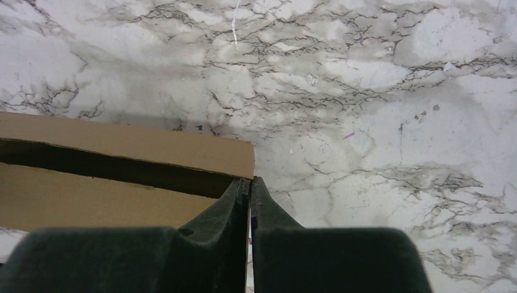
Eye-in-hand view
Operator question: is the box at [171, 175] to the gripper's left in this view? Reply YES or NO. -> YES
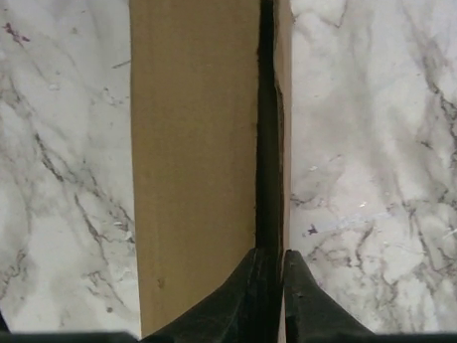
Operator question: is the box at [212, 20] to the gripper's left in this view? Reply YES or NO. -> YES
